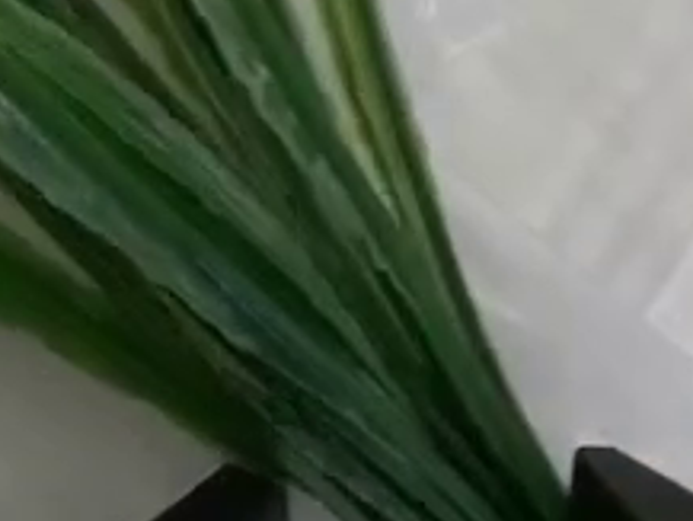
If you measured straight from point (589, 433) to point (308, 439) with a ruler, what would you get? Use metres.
0.040 m
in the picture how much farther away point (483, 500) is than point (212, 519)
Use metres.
0.021 m
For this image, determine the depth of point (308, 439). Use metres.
0.104 m
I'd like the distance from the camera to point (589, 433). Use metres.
0.126 m
